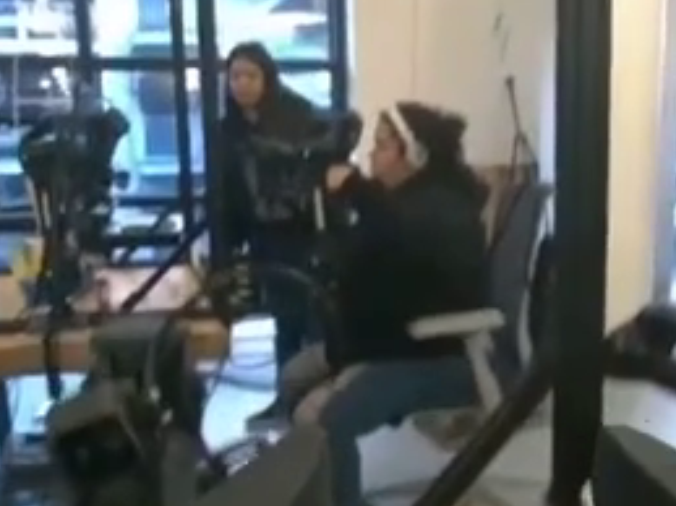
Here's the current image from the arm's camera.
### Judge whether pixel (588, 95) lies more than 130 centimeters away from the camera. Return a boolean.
False

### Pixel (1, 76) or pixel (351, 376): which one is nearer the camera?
Pixel (351, 376).

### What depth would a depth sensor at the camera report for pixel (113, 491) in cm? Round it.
48 centimeters.

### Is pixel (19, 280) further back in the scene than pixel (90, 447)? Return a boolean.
True

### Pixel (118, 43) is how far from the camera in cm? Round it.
448 centimeters.

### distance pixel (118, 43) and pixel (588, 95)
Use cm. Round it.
413 centimeters.

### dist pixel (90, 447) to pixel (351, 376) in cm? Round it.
187 centimeters.

